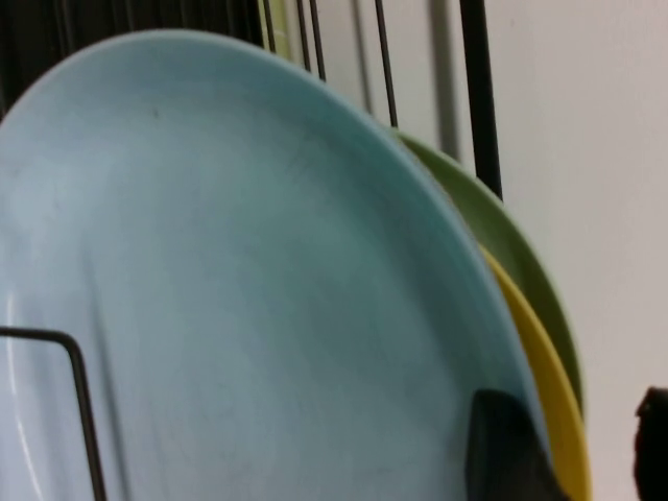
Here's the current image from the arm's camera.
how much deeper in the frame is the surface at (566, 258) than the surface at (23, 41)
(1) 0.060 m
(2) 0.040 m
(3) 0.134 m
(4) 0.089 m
2
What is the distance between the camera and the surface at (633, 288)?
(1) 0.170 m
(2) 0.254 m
2
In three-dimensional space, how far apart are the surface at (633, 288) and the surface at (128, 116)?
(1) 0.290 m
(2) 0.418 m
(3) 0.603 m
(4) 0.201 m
4
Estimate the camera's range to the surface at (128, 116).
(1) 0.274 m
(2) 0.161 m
2
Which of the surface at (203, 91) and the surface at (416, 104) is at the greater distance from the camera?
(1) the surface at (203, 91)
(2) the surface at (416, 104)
2
